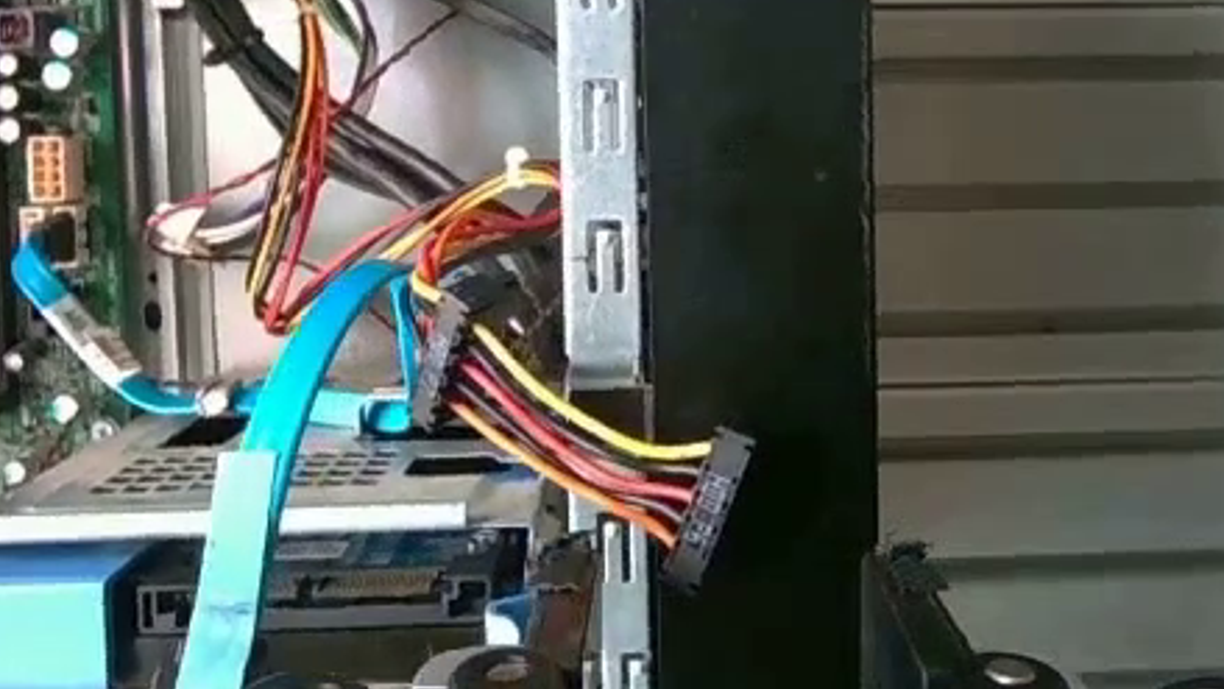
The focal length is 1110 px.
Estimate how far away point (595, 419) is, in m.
0.175
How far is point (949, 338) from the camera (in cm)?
34.9
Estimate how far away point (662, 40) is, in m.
0.167
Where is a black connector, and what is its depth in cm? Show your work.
Position in the image: (704, 523)
Edges: (677, 588), (739, 433)
Apparent span = sqrt((739 - 677)^2 + (588 - 433)^2) = 167 px
True span ≈ 2.4 cm
Distance = focal length * true span / apparent span = 1110 * 2.4 / 167 = 16.0 cm
